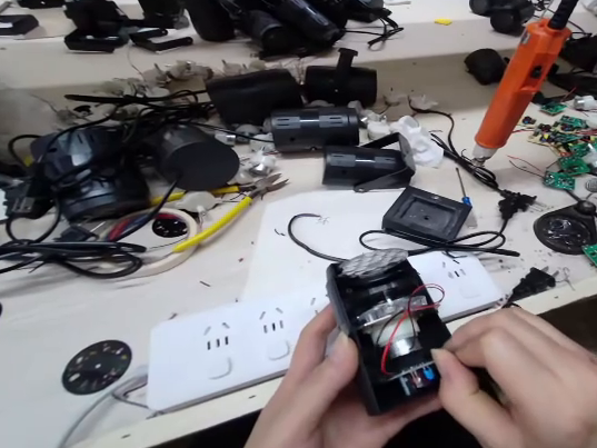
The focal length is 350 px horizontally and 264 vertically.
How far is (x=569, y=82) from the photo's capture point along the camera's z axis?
0.515 meters

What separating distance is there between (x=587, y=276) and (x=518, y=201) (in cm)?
12.2

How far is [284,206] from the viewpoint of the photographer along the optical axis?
43.0cm

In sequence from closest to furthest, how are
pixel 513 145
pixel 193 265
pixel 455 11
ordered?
pixel 193 265
pixel 513 145
pixel 455 11

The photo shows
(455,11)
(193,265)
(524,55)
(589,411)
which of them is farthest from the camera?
(455,11)

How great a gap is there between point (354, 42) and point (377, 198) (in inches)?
21.69

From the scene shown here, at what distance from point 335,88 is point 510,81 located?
29.9 centimetres

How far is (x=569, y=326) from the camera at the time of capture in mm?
923

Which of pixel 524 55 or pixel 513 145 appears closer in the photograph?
pixel 524 55

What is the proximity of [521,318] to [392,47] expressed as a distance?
0.747m

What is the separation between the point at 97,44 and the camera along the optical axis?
728 mm

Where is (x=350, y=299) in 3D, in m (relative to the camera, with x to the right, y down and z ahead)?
(0.034, 0.063, 0.241)

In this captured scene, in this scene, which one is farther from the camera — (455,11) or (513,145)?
(455,11)

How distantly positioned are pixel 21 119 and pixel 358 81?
0.442 m

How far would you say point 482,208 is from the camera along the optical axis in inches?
15.20

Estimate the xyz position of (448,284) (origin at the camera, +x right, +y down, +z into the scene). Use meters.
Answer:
(0.136, 0.075, 0.319)

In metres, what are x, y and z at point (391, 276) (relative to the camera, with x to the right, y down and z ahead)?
(0.071, 0.053, 0.274)

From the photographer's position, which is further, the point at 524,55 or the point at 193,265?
the point at 193,265

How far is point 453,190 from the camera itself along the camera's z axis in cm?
40.8

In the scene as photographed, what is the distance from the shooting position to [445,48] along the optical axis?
64.9 centimetres

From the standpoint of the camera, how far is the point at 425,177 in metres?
0.429

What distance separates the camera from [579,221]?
0.353 meters

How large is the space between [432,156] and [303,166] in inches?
6.74
